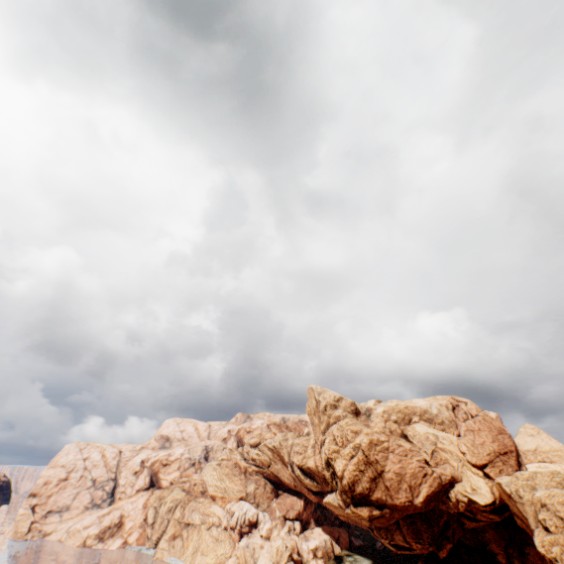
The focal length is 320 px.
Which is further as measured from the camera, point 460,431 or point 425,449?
point 460,431

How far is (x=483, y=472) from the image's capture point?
63803 mm

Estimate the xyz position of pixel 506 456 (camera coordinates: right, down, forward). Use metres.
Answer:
(46.49, 37.18, 65.44)

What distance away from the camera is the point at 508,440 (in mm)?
67550

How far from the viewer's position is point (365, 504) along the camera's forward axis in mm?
60867

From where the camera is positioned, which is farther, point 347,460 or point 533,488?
point 347,460

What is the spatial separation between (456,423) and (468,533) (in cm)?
2415

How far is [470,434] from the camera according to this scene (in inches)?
2737

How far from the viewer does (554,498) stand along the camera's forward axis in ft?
147

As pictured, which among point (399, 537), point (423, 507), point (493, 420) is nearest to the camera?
point (423, 507)

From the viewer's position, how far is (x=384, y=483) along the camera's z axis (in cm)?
5997

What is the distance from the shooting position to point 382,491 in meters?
59.6

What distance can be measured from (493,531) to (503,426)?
22.9 metres

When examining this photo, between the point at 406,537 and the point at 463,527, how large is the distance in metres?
15.2

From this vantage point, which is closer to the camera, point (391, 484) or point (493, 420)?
point (391, 484)

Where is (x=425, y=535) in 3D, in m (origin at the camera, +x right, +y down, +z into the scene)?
(28.95, 52.12, 62.38)

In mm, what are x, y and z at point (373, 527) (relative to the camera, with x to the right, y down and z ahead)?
(20532, 56571, 69646)

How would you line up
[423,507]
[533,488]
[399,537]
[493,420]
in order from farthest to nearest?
[493,420] → [399,537] → [423,507] → [533,488]

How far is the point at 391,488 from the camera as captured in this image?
5917 cm

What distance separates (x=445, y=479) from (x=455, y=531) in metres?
13.8

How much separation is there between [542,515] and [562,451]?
4062 centimetres

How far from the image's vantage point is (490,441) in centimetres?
6700

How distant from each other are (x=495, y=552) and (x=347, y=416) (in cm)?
4053
